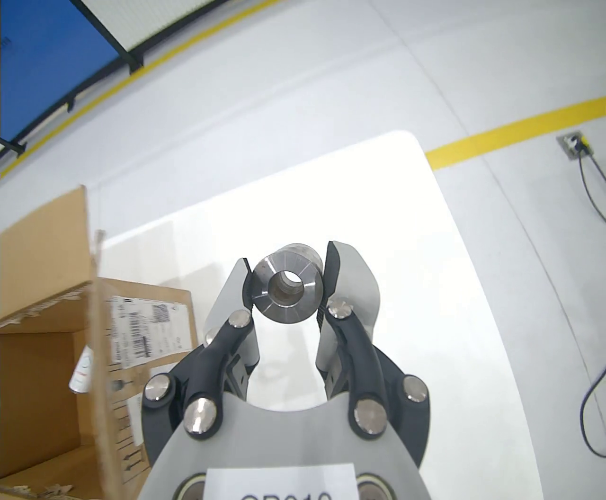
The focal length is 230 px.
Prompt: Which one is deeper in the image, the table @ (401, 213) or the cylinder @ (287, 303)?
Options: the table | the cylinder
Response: the table

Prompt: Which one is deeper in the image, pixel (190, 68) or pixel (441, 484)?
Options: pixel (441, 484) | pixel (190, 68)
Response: pixel (190, 68)

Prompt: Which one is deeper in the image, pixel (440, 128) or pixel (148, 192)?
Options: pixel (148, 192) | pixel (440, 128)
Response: pixel (148, 192)

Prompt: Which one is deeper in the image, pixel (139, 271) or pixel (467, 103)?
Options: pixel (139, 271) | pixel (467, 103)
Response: pixel (467, 103)

